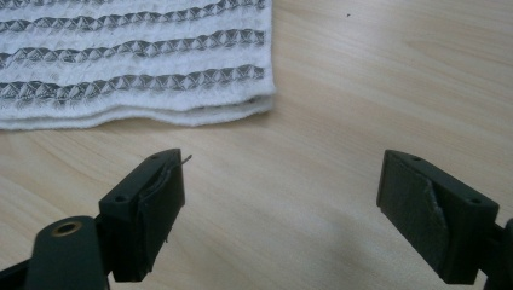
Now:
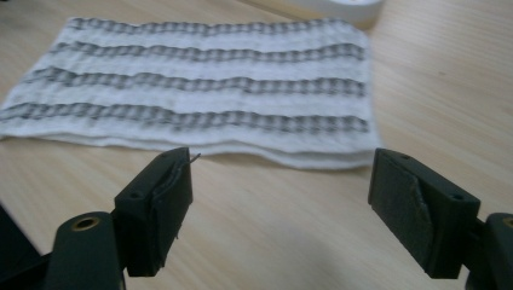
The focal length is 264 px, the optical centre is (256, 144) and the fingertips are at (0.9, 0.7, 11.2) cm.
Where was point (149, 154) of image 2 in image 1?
[32, 134]
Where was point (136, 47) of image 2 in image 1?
[16, 22]
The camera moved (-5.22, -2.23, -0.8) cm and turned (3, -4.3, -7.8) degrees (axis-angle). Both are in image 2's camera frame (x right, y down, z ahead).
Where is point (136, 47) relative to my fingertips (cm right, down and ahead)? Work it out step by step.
In image 1: (16, 22)
Lens distortion: small
Corrected for the turn = (16, 22) rotated by (-3, 4.3, 7.8) degrees = (71, 18)
Parallax in x = 71 − 136 = -65 px
Pixels from centre = 71 − 256 = -185 px
Depth = (focal length × move right − pixels from centre × move ahead) / parallax = (264 × (-5.22) − (-185) × (-0.8)) / (-65) = (-1378.08 − 148) / (-65) = -1526.08 / (-65) = 23.5 cm
Right of the camera = (x − centre x) × depth / focal length = (136 − 256) × 23.5 / 264 = -10.7 cm
Down from the camera = (y − centre y) × depth / focal length = (47 − 144) × 23.5 / 264 = -8.6 cm
From the fingertips = (right, down, depth) − fingertips = (-10.7, -8.6, 23.5) − (0.9, 0.7, 11.2) = (-11.6, -9.3, 12.3) cm
Between the fingers? no
